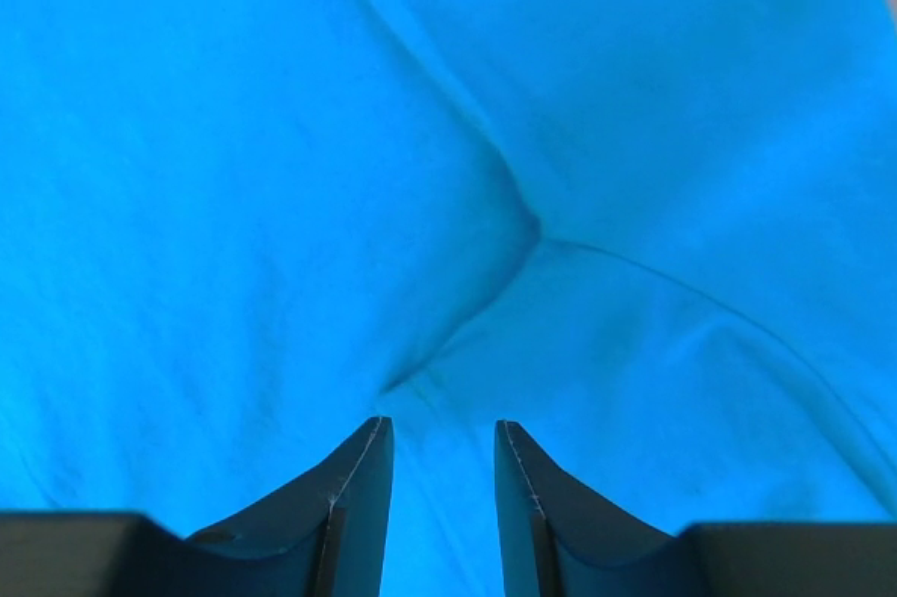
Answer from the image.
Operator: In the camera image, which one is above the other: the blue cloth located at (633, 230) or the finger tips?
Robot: the blue cloth located at (633, 230)
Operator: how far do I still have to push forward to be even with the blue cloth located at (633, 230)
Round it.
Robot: 6 centimetres
